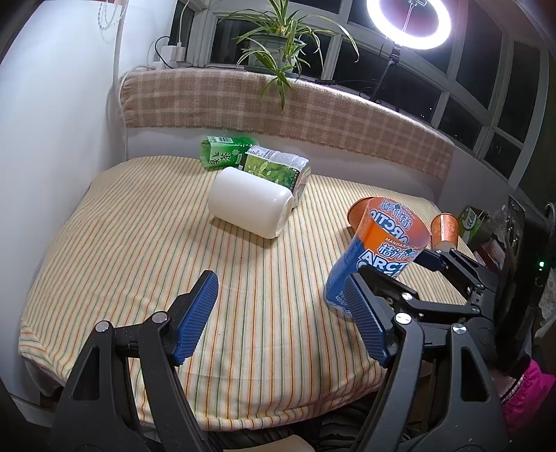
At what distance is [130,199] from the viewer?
0.949 ft

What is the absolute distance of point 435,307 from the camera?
107mm

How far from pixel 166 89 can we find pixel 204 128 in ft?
0.44

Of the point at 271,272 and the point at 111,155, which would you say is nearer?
the point at 271,272

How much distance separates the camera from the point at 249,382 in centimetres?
14.7

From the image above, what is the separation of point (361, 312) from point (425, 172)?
633mm

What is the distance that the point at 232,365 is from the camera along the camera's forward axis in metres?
0.16

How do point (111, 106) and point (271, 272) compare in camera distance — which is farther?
point (111, 106)

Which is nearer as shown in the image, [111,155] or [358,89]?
[111,155]

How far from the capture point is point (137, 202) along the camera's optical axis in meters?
0.29

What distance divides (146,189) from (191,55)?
939 mm

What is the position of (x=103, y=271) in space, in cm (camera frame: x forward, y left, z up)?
(18.4, 20.9, -6.1)

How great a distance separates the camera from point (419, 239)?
15.9 centimetres

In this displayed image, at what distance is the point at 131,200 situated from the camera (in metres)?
0.29

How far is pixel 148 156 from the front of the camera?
1.329ft

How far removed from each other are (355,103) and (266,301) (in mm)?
442

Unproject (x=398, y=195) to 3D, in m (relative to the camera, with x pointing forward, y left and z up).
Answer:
(0.504, -0.316, 0.066)

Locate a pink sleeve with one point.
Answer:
[525, 400]
